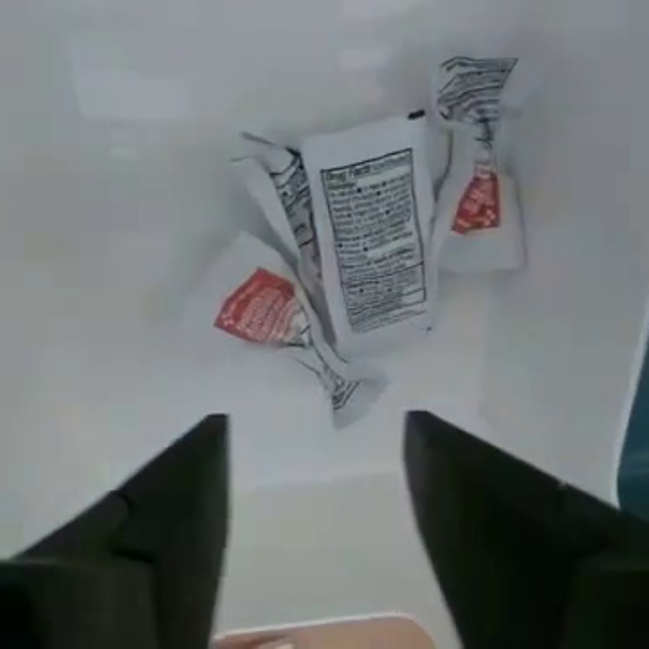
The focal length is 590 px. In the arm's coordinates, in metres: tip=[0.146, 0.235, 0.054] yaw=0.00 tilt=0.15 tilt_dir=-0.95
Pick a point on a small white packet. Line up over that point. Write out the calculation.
Small white packet: pixel (247, 305)
Where the gripper would land: (282, 322)
Error right in the image ≈ -0.009 m
Error up in the image ≈ 0.005 m
Image right, in the arm's axes = (cos(yaw), sin(yaw)) = (cos(0.00), sin(0.00)) = (1.000, 0.000)
Image up, in the arm's axes = (-sin(yaw), cos(yaw)) = (0.000, 1.000)
Move = error right · image right + error up · image up = -0.009 · (1.000, 0.000) + 0.005 · (0.000, 1.000) = (-0.009, 0.005) m
Target = tip + move = (0.146, 0.235) + (-0.009, 0.005) = (0.137, 0.240) m
Length of the move = √((-0.009)² + 0.005²) = 0.010 m
Lined up to begin with (within 0.02 m)? 0.010 < 0.02, so yes
